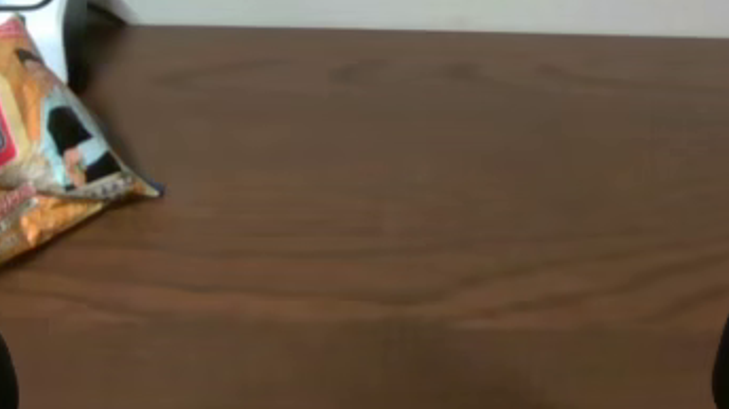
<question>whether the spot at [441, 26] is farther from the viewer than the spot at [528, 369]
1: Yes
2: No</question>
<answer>1</answer>
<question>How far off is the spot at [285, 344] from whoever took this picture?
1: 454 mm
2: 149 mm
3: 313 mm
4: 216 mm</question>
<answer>3</answer>
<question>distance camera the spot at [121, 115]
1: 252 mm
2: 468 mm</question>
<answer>2</answer>
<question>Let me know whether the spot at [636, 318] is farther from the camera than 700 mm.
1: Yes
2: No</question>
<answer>2</answer>
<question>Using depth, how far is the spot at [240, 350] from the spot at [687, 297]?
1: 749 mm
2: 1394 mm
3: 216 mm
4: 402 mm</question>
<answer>3</answer>
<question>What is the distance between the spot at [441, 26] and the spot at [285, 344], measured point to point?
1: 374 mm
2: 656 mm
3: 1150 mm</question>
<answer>1</answer>
